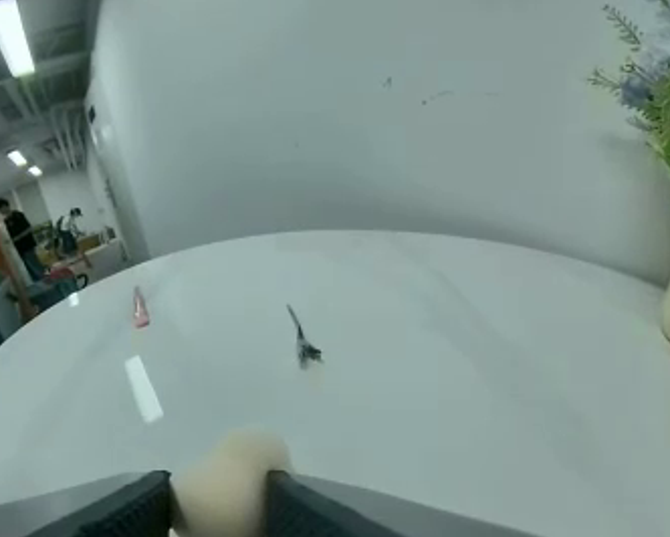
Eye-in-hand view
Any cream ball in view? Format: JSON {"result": true}
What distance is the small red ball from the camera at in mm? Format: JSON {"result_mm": null}
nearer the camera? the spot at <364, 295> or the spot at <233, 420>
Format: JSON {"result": "spot at <233, 420>"}
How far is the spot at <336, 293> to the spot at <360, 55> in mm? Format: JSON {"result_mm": 407}
